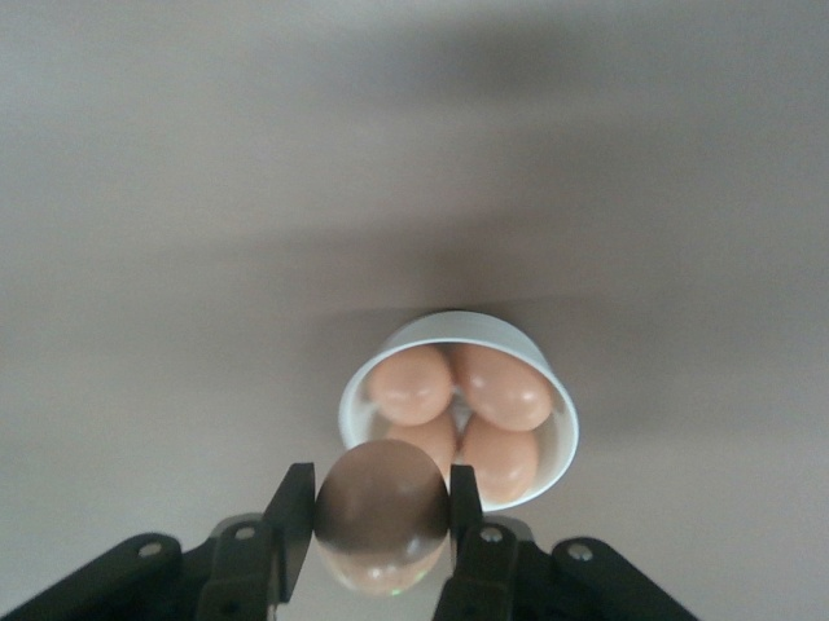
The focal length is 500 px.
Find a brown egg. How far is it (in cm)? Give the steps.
Position in the image: (508, 393)
Opposite edges: (452, 365), (550, 413)
Span in the image = √((550 - 452)² + (413 - 365)²) = 109 px
Actual span ≈ 5.2 cm
Distance from the camera = focal length · actual span / span in the image = 500 · 5.2 / 109 = 23.9 cm
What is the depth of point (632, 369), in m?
0.274
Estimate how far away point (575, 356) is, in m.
0.275
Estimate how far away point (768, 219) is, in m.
0.224
